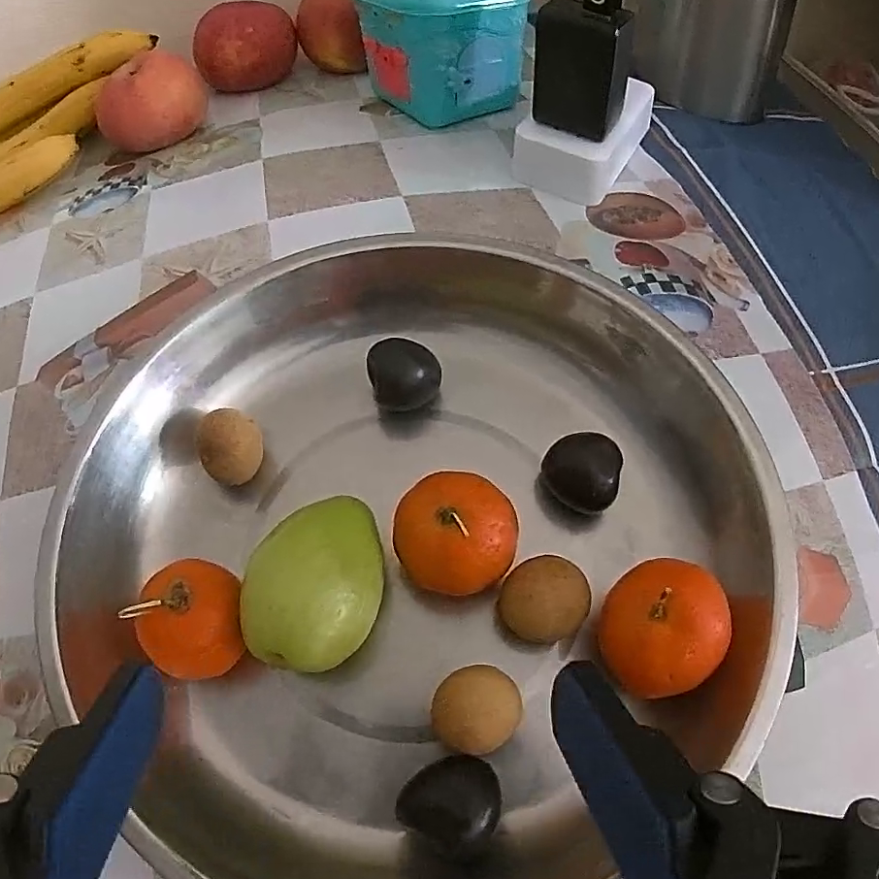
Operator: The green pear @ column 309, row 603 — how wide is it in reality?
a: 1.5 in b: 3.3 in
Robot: a: 1.5 in
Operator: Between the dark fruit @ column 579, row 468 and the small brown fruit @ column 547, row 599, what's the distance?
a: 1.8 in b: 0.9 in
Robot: a: 1.8 in
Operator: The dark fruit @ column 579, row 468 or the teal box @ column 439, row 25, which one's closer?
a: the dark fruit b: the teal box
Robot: a: the dark fruit
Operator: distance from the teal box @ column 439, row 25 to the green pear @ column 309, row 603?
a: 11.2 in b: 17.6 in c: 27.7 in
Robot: a: 11.2 in
